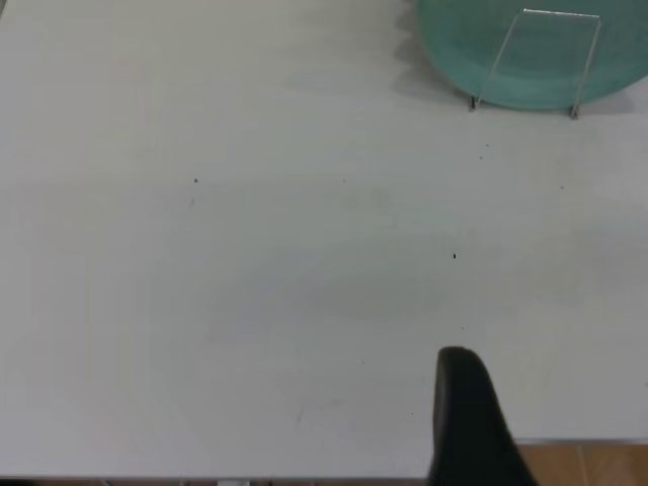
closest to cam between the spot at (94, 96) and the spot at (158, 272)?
The spot at (158, 272).
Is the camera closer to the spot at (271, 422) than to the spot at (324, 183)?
Yes.
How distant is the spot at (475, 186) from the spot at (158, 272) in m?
Approximately 0.258 meters.
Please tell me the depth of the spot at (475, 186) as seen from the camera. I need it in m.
Approximately 0.500 meters.
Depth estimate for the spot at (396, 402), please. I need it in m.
Approximately 0.428 meters.
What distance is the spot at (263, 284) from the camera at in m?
Approximately 0.469 meters.
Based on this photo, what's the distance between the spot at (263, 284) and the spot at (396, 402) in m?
Approximately 0.131 meters.
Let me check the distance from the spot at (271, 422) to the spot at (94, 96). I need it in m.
Approximately 0.328 meters.
